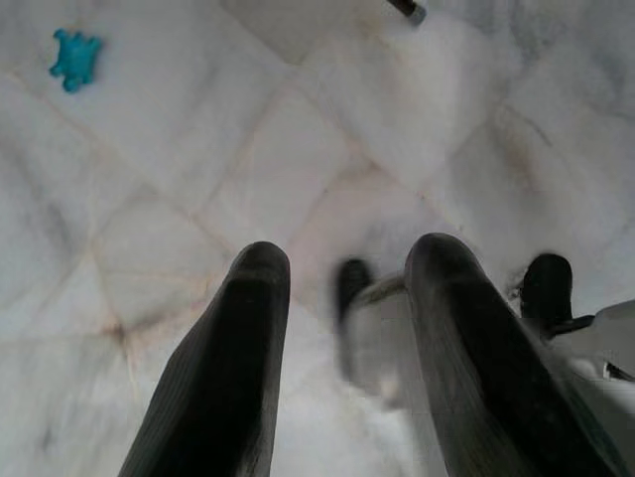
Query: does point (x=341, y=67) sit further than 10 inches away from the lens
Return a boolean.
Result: true
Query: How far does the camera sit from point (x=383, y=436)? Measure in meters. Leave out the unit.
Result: 0.669
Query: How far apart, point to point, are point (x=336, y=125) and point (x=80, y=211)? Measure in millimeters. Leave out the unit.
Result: 446
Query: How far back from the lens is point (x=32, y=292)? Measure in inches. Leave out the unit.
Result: 26.9
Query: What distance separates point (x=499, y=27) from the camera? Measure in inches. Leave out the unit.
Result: 25.4
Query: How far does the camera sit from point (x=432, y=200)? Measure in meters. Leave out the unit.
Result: 0.658
